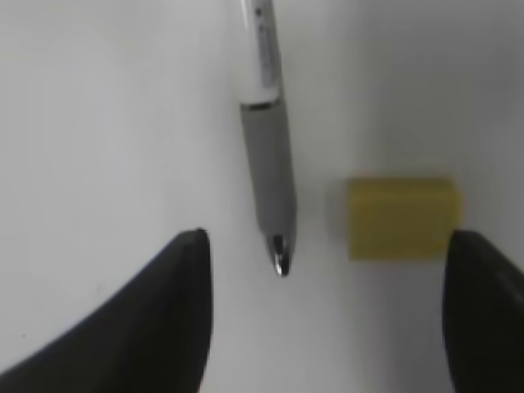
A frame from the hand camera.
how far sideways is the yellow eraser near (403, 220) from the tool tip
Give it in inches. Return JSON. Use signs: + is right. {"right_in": 1}
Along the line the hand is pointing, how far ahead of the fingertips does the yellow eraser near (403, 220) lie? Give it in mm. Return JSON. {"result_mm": 52}
